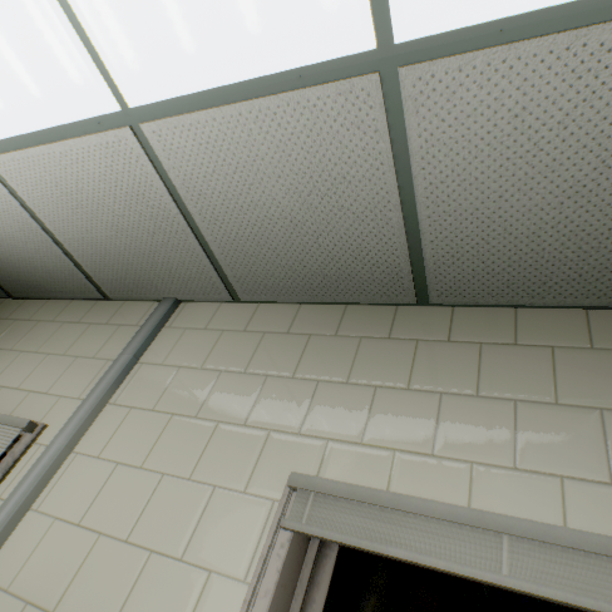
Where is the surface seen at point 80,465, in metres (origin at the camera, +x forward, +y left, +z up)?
(1.75, 0.96, -0.69)

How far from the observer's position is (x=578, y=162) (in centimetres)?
116

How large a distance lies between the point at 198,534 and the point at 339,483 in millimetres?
528

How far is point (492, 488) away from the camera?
1.17 meters

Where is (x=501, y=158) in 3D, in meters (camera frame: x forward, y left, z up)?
(1.23, -0.61, 0.45)

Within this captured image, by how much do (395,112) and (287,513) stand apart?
132 cm

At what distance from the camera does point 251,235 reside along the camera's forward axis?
1.82 metres

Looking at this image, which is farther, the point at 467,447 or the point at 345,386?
the point at 345,386

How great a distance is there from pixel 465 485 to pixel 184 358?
1423mm

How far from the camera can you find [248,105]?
54.8 inches

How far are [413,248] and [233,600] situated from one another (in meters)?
1.34

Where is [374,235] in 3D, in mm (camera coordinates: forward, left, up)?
(1593, -275, 278)

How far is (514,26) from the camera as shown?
1.01 meters

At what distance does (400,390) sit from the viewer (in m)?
1.52

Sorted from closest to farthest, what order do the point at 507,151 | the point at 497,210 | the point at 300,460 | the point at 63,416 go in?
the point at 507,151 < the point at 497,210 < the point at 300,460 < the point at 63,416

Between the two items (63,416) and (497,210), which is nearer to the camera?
(497,210)

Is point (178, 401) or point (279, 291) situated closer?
point (178, 401)

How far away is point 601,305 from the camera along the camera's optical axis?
1.46m

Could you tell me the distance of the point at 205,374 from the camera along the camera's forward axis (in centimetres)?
192

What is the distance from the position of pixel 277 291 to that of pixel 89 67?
1129 millimetres

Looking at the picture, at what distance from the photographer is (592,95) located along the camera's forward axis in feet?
3.40

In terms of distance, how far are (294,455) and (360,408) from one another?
30cm

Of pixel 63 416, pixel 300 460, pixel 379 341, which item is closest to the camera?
pixel 300 460
